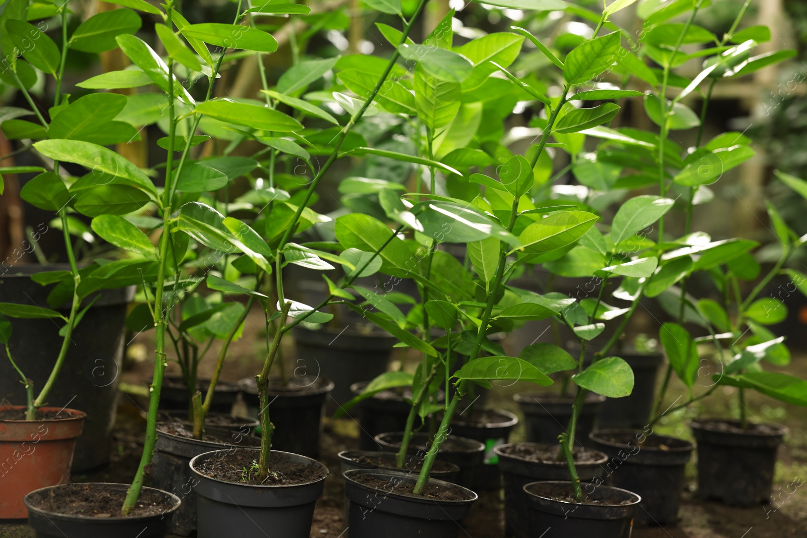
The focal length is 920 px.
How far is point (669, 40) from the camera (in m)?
1.16
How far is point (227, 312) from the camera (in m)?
1.17
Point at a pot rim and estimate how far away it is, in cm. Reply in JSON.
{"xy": [105, 520], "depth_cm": 80.3}
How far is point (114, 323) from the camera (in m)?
1.21
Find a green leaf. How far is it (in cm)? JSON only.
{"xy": [97, 161], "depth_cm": 82.1}
